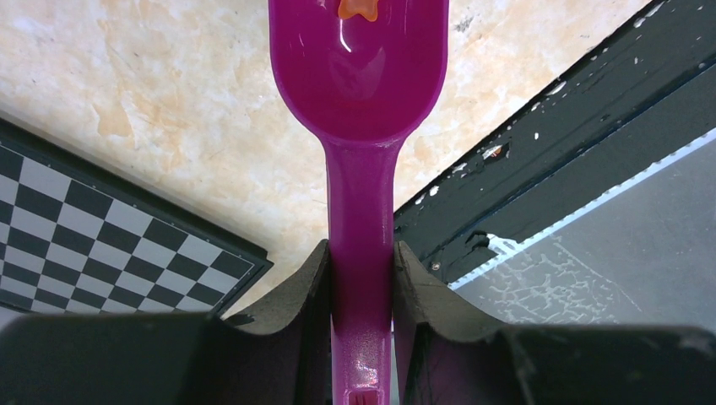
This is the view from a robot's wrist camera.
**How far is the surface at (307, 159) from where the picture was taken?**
The surface at (307, 159) has a depth from the camera of 0.315 metres.

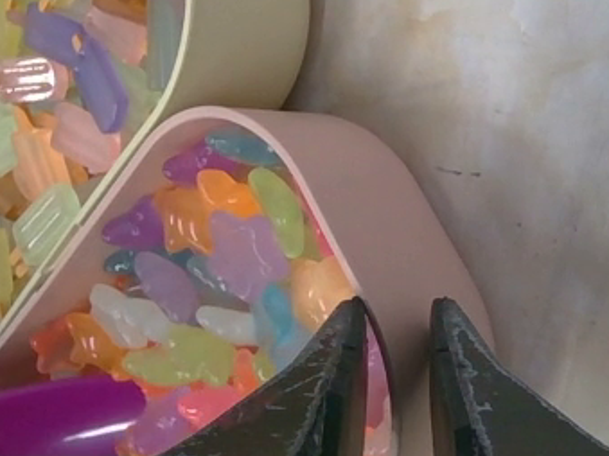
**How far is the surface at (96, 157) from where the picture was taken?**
The surface at (96, 157) has a depth from the camera of 0.237 metres.

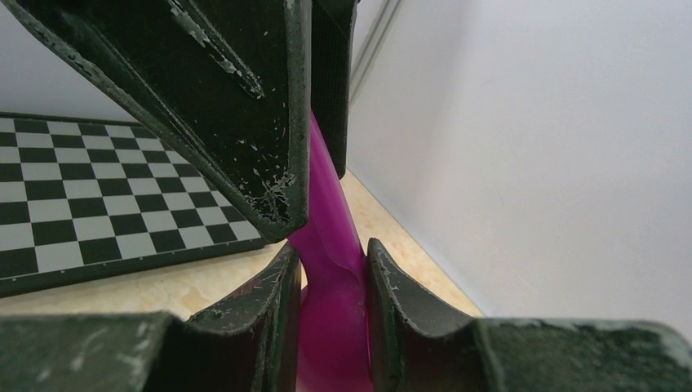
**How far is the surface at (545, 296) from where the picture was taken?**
The surface at (545, 296) has a depth from the camera of 0.590 metres.

